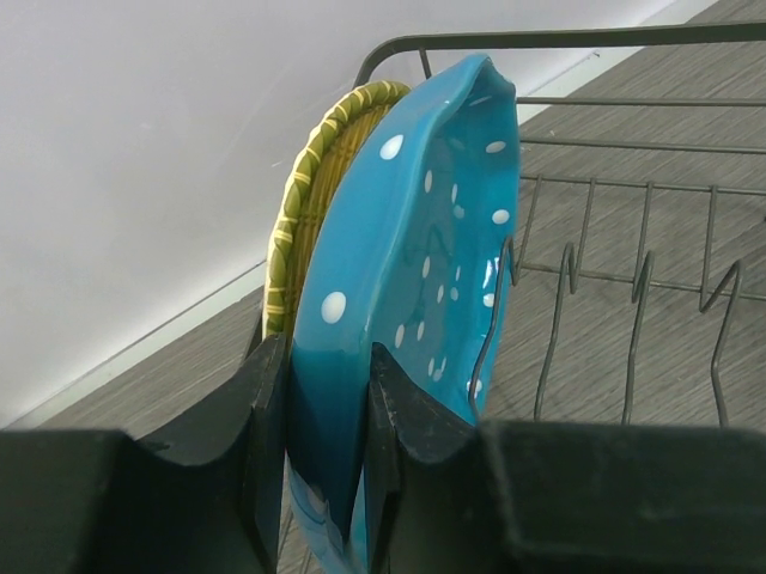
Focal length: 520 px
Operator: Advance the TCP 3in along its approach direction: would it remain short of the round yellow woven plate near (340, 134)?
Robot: no
